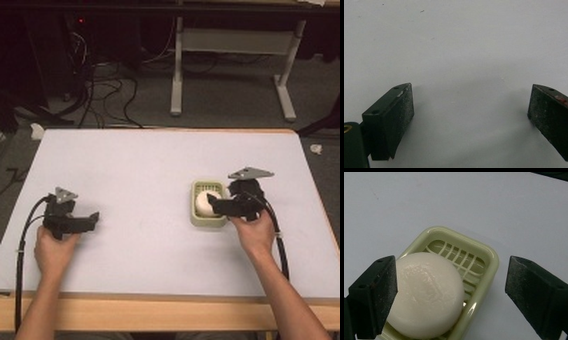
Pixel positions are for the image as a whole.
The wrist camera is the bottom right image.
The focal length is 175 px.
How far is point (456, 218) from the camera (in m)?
0.24
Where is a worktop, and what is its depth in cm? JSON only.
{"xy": [348, 214], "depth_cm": 25.2}
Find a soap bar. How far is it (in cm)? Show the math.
Pixel: (428, 293)
Endpoints: (420, 338), (434, 253)
Span in the image = √((434 − 420)² + (338 − 253)²) = 86 px
Actual span ≈ 6.5 cm
Distance = focal length × actual span ÷ span in the image = 175 × 6.5 ÷ 86 = 13.2 cm
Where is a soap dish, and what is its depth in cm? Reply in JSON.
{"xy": [480, 265], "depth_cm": 17.9}
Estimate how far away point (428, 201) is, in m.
0.26
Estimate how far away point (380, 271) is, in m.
0.08
